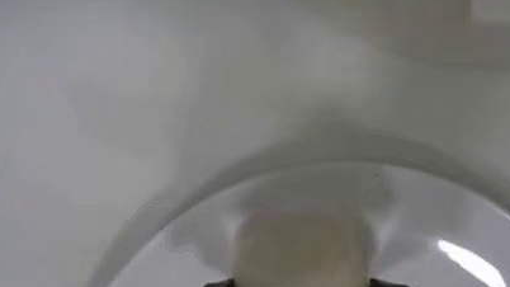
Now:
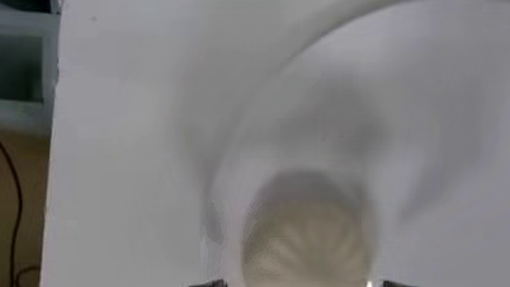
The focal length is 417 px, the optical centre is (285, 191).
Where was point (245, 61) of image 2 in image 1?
[111, 223]
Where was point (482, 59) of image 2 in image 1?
[373, 220]
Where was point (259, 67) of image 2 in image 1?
[127, 229]
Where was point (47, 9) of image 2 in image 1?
out of view
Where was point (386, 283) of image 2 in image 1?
on the gripper
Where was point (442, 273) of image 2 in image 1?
out of view
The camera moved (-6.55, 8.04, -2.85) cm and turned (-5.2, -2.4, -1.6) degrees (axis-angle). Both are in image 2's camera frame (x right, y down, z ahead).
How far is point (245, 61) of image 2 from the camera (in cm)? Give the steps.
Match in image 1: (111, 223)
Lens distortion: small
Corrected for the turn = (111, 223) rotated by (5.2, 2.4, 1.6) degrees = (131, 180)
Disparity in y = 180 - 61 = 119 px
Pixels from centre = 180 - 191 = -11 px
Depth = (focal length * move down - pixels from centre * move ahead) / disparity = (417 * 8.04 - (-11) * (-2.85)) / 119 = (3352.68 - 31.35) / 119 = 3321.33 / 119 = 27.9 cm
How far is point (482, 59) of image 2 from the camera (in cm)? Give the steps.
Match in image 1: (373, 220)
Lens distortion: small
Corrected for the turn = (373, 220) rotated by (5.2, 2.4, 1.6) degrees = (391, 185)
Disparity in y = 185 - 59 = 126 px
Pixels from centre = 185 - 191 = -6 px
Depth = (focal length * move down - pixels from centre * move ahead) / disparity = (417 * 8.04 - (-6) * (-2.85)) / 126 = (3352.68 - 17.1) / 126 = 3335.58 / 126 = 26.5 cm
